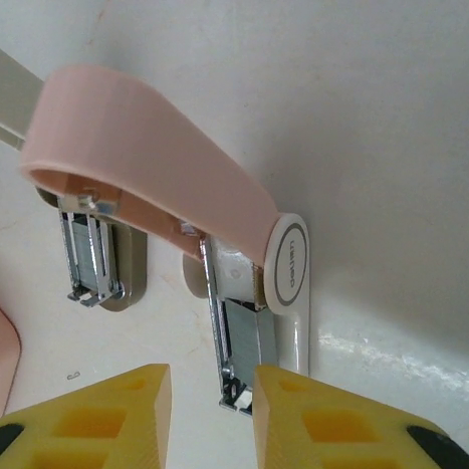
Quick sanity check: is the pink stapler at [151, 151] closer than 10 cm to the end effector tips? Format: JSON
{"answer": true}

